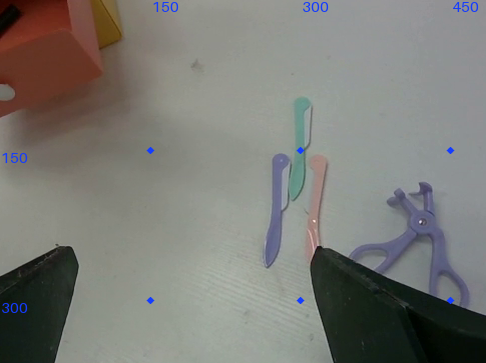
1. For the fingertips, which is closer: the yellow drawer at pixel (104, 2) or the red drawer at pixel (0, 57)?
The red drawer.
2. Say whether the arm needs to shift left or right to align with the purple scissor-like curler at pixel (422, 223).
Right.
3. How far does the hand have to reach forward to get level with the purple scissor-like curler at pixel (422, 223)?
100 mm.
